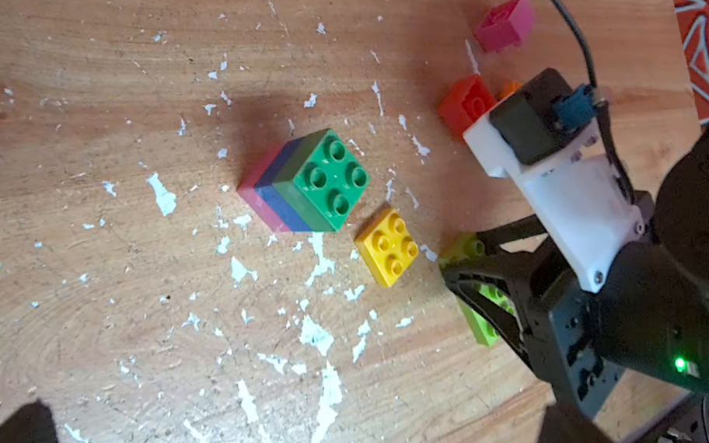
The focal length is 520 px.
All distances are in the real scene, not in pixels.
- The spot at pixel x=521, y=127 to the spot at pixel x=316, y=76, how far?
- about 118 mm
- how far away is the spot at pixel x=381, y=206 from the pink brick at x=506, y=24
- about 160 mm
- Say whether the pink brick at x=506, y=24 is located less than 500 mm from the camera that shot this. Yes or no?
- yes
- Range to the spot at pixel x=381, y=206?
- about 330 mm
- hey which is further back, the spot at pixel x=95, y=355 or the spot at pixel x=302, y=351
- the spot at pixel x=302, y=351
